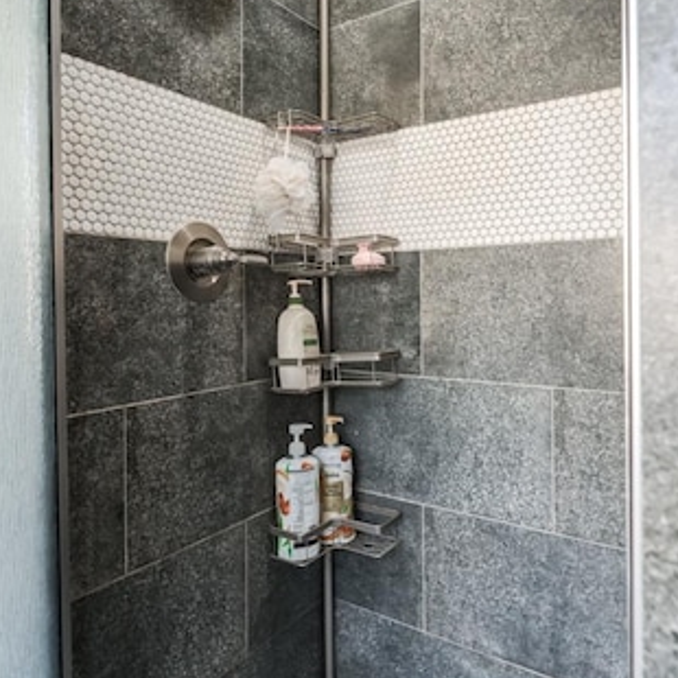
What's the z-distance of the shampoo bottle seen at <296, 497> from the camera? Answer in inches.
Approximately 49.4 inches.
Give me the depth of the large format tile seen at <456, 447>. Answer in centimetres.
Approximately 125.1 centimetres.
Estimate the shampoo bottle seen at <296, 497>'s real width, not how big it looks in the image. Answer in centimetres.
Approximately 8.7 centimetres.
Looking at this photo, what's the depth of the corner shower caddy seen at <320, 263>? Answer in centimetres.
Approximately 135.0 centimetres.
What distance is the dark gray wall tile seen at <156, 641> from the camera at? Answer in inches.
Approximately 41.4 inches.
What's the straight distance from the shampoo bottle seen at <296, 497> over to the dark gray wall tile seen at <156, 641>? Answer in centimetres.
Approximately 34.4 centimetres.
